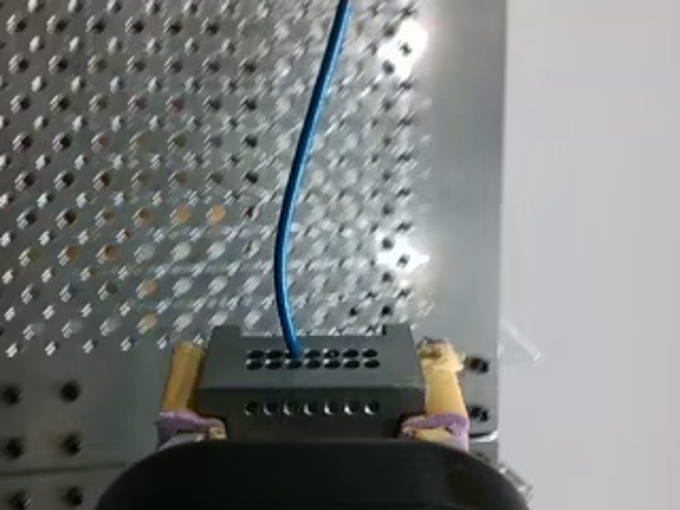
Operator: Please compare the spot at 632,94 and the spot at 113,362 and say which is nearer to the camera.
Robot: The spot at 113,362 is the nearer one.
Operator: What is the true 3D distance from the spot at 678,294 to the spot at 632,94?
Robot: approx 13.7 cm
Operator: Compared with the spot at 260,247, is the spot at 678,294 farther from the camera? Return a boolean.
Robot: true
Operator: Need to know the nearer one: the spot at 349,290 or the spot at 647,464.
Robot: It looks like the spot at 349,290 is nearer.
